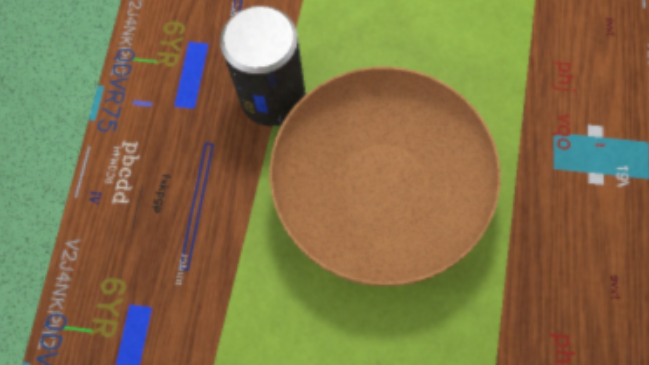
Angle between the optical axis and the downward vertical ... 19°
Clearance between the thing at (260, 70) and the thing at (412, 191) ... 1.2 cm
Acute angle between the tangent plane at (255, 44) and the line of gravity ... 90°
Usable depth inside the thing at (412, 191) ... 5.8 cm
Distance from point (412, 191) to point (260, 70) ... 18.9 cm
